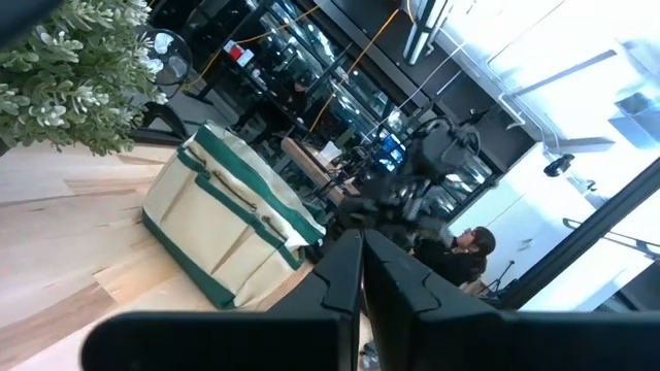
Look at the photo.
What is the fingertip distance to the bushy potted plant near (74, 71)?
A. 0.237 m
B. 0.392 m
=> A
